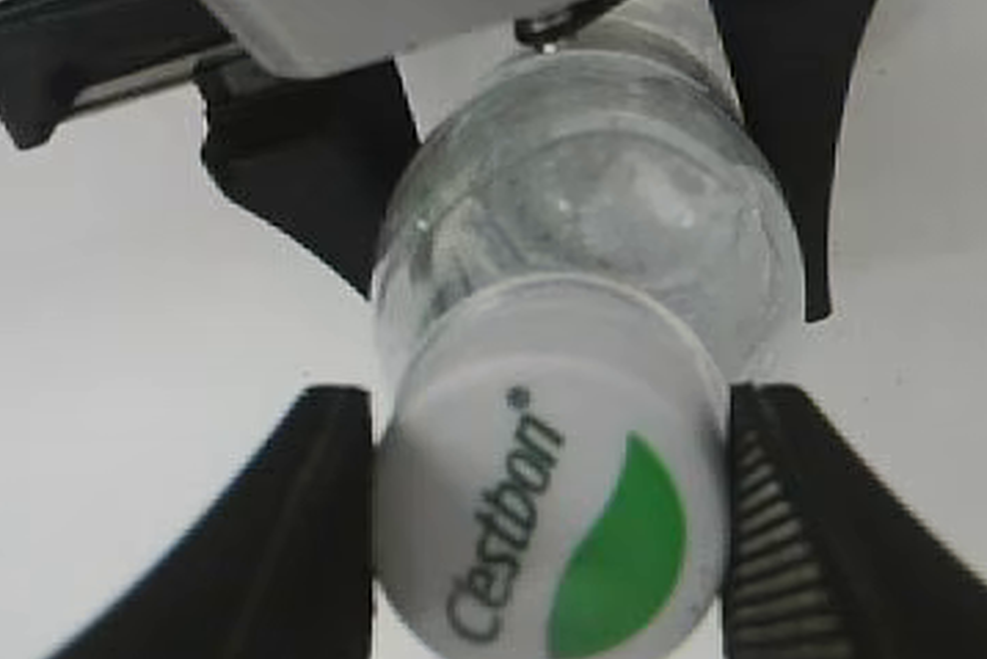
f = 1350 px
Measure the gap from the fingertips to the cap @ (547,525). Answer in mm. about 5 millimetres
